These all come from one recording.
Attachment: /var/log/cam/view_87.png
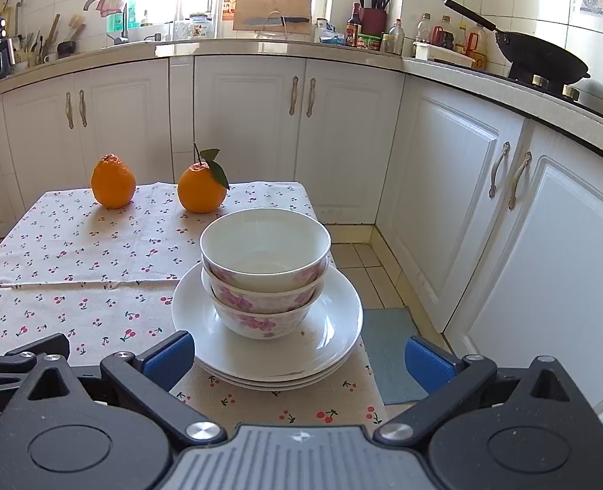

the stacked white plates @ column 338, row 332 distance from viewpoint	12in.
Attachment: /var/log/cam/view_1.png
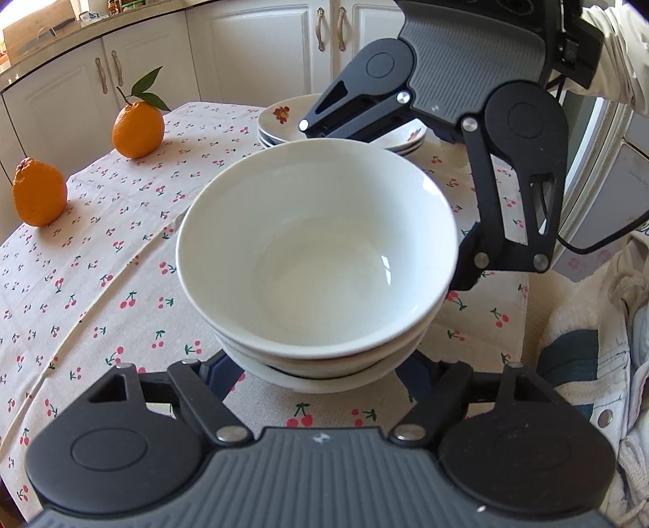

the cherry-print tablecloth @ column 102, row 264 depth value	9in.
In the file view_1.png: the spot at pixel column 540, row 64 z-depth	3in.
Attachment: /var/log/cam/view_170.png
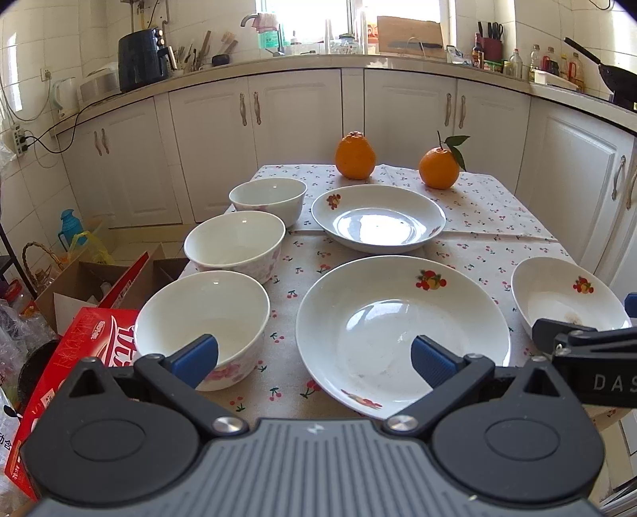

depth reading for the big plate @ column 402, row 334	10in.
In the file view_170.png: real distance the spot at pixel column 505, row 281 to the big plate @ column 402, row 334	7in.
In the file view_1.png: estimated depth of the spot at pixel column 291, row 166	6in.
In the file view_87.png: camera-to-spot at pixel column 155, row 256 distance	16in.
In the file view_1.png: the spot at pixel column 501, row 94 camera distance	4in.
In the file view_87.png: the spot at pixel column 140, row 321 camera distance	13in.
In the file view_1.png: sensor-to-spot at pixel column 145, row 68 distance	30in.
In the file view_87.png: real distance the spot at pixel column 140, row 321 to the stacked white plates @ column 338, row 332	8in.
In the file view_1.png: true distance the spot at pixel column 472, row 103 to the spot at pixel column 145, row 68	46in.
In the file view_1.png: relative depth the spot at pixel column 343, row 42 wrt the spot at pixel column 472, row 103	22in.
